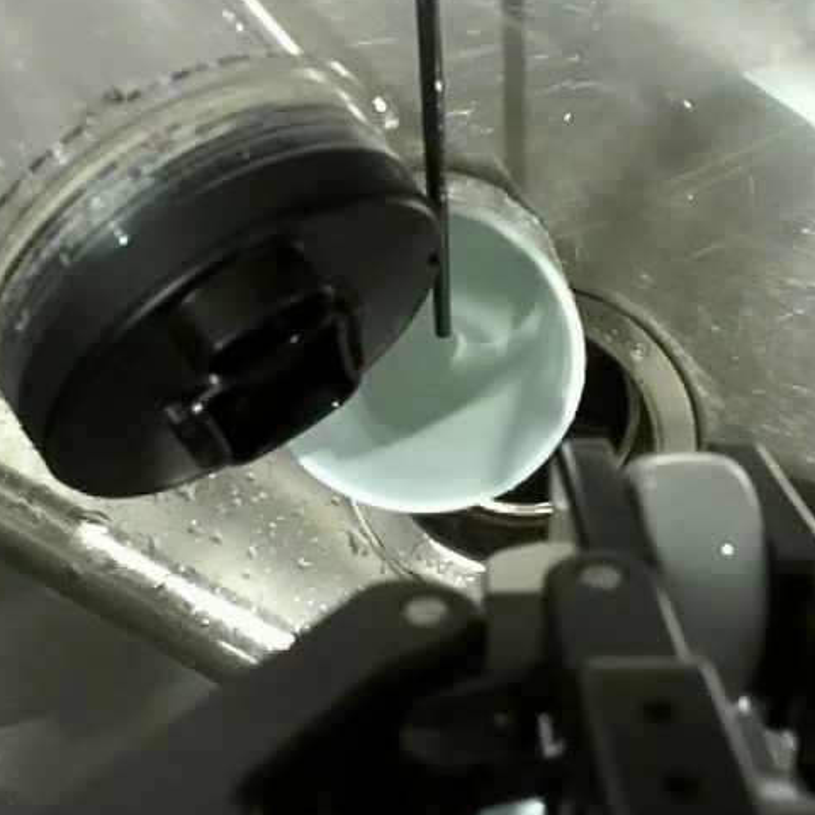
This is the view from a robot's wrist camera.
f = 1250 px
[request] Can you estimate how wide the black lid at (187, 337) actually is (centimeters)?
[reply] 9.0 centimetres
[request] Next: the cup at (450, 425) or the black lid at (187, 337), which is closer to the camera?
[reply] That's the black lid.
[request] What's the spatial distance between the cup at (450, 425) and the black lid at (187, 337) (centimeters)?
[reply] Around 15.5 centimetres.
